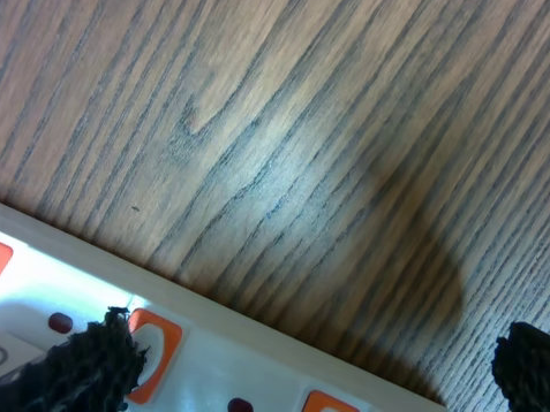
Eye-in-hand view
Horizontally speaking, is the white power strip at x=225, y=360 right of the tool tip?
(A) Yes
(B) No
(B)
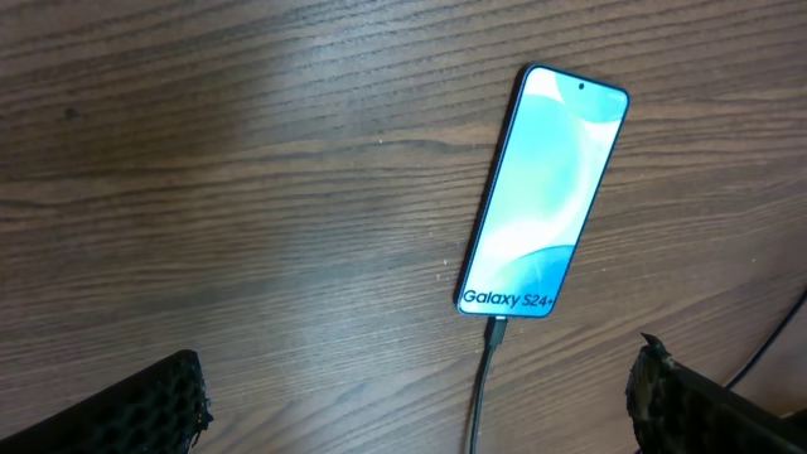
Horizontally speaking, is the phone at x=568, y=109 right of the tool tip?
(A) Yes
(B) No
(A)
